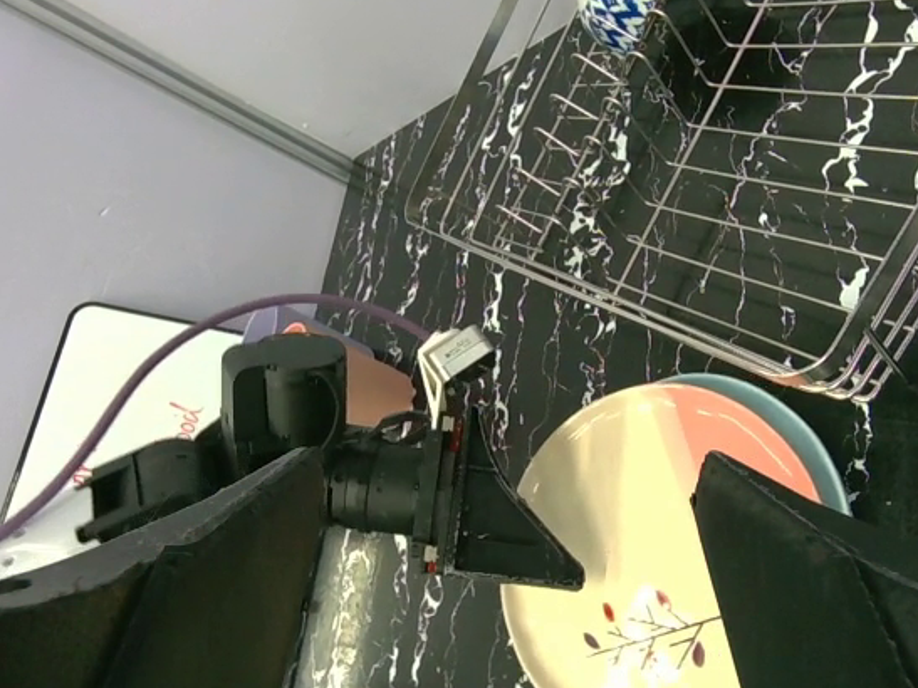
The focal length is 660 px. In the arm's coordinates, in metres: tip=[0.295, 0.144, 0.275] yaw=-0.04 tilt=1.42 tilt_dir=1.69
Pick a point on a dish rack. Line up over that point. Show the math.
Dish rack: pixel (766, 188)
Where the gripper would land: (910, 597)
Offset right in the image ~ -0.014 m
Offset up in the image ~ 0.260 m
Image right, in the arm's axes = (cos(yaw), sin(yaw)) = (cos(-0.04), sin(-0.04)) = (0.999, -0.040)
Image up, in the arm's axes = (-sin(yaw), cos(yaw)) = (0.040, 0.999)
Move = offset right * image right + offset up * image up = -0.014 * (0.999, -0.040) + 0.260 * (0.040, 0.999) = (-0.004, 0.260) m
Goal = tip + move = (0.295, 0.144) + (-0.004, 0.260) = (0.291, 0.404) m
Distance to move = sqrt((-0.004)**2 + 0.260**2) = 0.260 m
Already lined up (within 0.02 m)? 0.260 >= 0.02, so no
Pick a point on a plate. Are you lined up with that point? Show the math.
Plate: pixel (625, 655)
Where the gripper would land: (910, 597)
Offset right in the image ~ -0.157 m
Offset up in the image ~ -0.015 m
Image right, in the arm's axes = (cos(yaw), sin(yaw)) = (cos(-0.04), sin(-0.04)) = (0.999, -0.040)
Image up, in the arm's axes = (-sin(yaw), cos(yaw)) = (0.040, 0.999)
Move = offset right * image right + offset up * image up = -0.157 * (0.999, -0.040) + (-0.015) * (0.040, 0.999) = (-0.157, -0.009) m
Goal = tip + move = (0.295, 0.144) + (-0.157, -0.009) = (0.138, 0.135) m
Distance to move = sqrt((-0.157)**2 + (-0.009)**2) = 0.157 m
Lined up (within 0.02 m)? 0.157 >= 0.02, so no
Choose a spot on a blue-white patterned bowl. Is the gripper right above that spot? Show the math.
Blue-white patterned bowl: pixel (616, 0)
Where the gripper would land: (910, 597)
Offset right in the image ~ -0.048 m
Offset up in the image ~ 0.398 m
Image right, in the arm's axes = (cos(yaw), sin(yaw)) = (cos(-0.04), sin(-0.04)) = (0.999, -0.040)
Image up, in the arm's axes = (-sin(yaw), cos(yaw)) = (0.040, 0.999)
Move = offset right * image right + offset up * image up = -0.048 * (0.999, -0.040) + 0.398 * (0.040, 0.999) = (-0.032, 0.400) m
Goal = tip + move = (0.295, 0.144) + (-0.032, 0.400) = (0.263, 0.544) m
Distance to move = sqrt((-0.032)**2 + 0.400**2) = 0.401 m
Lined up (within 0.02 m)? 0.401 >= 0.02, so no
